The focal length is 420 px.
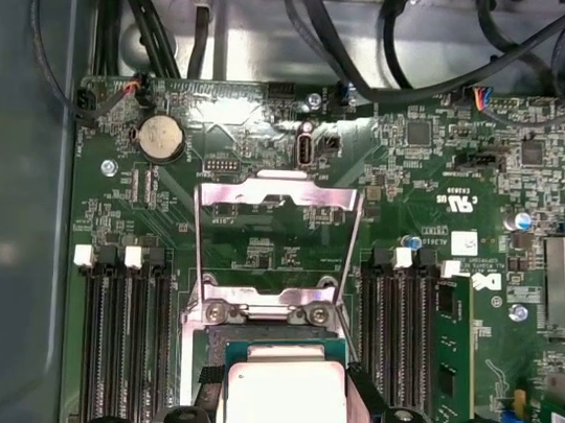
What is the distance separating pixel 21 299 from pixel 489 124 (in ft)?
0.73

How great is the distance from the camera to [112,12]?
207 mm

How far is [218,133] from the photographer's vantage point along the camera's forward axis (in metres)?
0.19

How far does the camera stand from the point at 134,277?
17.8 cm

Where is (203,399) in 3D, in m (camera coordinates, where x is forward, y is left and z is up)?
(0.122, 0.024, -0.056)

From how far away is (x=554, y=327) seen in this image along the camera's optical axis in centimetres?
20.4

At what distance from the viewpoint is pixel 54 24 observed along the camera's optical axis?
168 millimetres

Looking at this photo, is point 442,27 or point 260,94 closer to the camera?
point 260,94

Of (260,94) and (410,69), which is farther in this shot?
(410,69)

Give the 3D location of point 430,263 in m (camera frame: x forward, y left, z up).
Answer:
(0.181, -0.063, -0.023)

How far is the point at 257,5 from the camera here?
0.22 meters

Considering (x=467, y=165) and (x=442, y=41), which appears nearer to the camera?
(x=467, y=165)

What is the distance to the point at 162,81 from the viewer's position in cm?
19.4

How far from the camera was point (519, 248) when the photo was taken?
0.671 ft

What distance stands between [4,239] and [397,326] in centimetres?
16.3

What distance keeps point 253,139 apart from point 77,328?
0.12 meters

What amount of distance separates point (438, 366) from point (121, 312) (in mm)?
142
